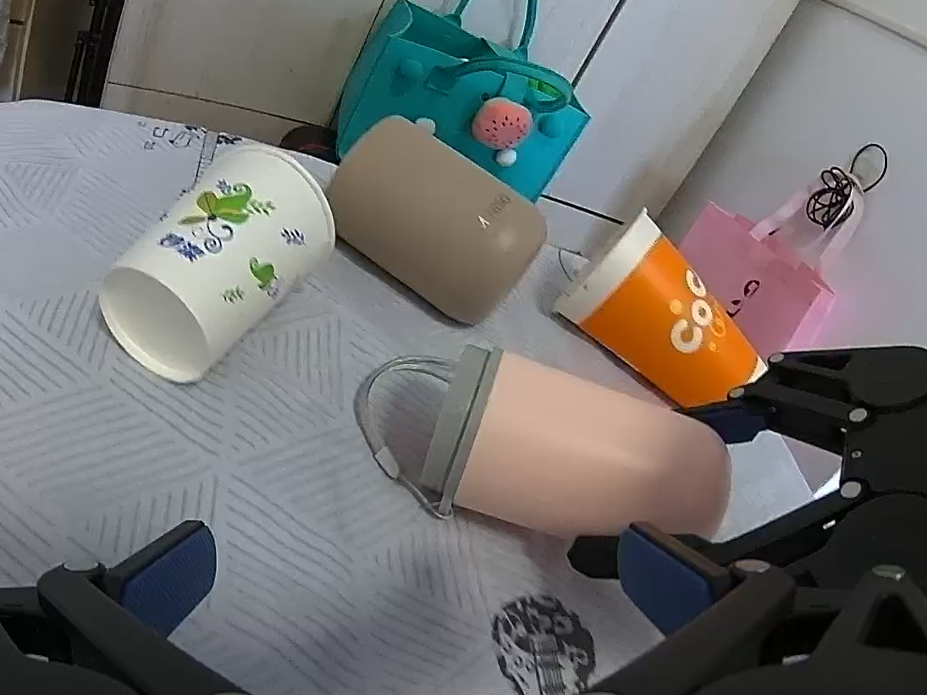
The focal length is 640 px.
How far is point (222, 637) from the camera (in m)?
0.172
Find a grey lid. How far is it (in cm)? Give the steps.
Pixel: (476, 371)
Edge pixels: (434, 492), (483, 347)
Apparent size = sqrt((483 - 434)^2 + (492 - 347)^2) = 153 px
Physical size: about 5.6 cm
Distance from the camera = focal length * physical size / apparent size = 640 * 5.6 / 153 = 23.4 cm
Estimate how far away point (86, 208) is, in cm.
27.9
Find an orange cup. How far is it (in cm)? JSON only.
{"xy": [640, 298], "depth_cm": 36.0}
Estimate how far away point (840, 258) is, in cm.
82.6
